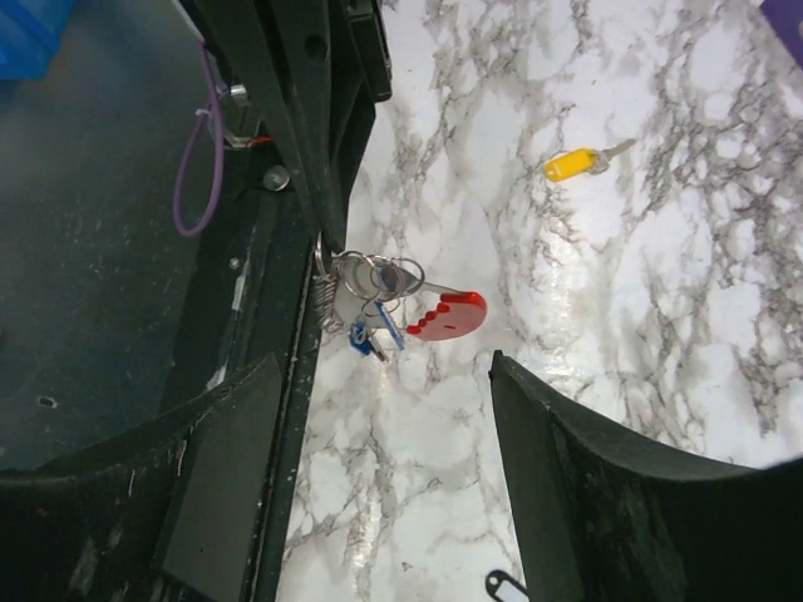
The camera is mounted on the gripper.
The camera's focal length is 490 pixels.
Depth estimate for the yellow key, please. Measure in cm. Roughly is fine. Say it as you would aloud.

Forty-seven centimetres.

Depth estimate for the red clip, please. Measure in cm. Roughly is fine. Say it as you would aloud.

Twenty-five centimetres.

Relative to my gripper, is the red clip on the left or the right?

Right.

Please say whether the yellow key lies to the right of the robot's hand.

Yes.

